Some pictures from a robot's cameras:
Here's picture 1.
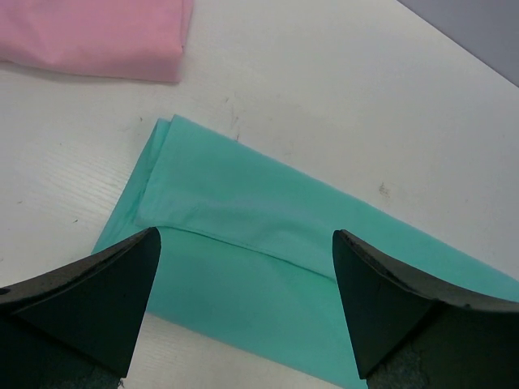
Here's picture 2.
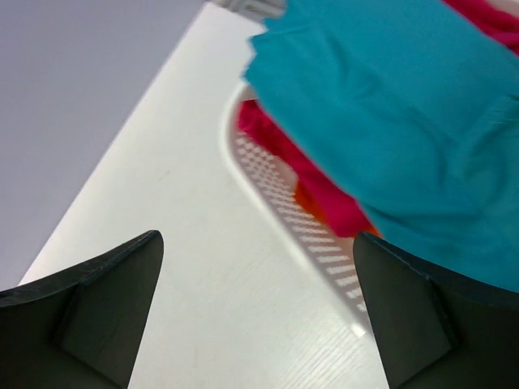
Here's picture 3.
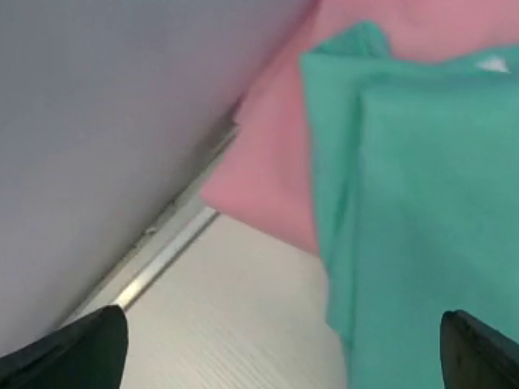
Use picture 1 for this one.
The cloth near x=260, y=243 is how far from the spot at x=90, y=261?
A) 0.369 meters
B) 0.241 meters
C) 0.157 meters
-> B) 0.241 meters
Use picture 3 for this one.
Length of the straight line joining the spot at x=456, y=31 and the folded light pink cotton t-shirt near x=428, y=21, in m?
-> 0.017 meters
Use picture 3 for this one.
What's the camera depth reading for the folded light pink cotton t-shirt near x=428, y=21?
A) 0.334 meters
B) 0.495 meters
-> A) 0.334 meters
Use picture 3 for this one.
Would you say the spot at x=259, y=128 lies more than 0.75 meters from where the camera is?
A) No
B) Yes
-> A) No
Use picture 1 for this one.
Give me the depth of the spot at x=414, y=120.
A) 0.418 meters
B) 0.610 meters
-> A) 0.418 meters
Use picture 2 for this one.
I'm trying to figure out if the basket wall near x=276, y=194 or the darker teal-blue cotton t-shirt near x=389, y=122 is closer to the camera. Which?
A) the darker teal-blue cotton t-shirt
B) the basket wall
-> A) the darker teal-blue cotton t-shirt
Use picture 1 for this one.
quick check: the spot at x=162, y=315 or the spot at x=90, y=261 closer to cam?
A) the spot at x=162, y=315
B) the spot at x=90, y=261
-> B) the spot at x=90, y=261
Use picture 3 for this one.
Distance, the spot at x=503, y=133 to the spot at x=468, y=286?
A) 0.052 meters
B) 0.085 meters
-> B) 0.085 meters
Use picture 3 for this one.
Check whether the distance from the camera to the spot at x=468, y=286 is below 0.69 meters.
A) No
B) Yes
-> B) Yes
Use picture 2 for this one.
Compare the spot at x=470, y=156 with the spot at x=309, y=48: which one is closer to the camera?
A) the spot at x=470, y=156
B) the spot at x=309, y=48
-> A) the spot at x=470, y=156
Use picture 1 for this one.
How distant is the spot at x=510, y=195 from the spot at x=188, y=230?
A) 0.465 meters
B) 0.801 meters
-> A) 0.465 meters
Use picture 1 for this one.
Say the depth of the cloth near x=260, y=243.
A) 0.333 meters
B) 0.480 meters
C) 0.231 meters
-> A) 0.333 meters
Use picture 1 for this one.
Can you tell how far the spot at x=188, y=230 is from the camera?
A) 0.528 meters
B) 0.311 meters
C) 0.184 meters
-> B) 0.311 meters
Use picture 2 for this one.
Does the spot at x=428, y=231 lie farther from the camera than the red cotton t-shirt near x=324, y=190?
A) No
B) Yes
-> A) No
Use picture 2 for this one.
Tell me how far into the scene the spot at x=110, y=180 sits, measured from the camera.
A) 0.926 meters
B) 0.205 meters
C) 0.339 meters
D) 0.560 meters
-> D) 0.560 meters
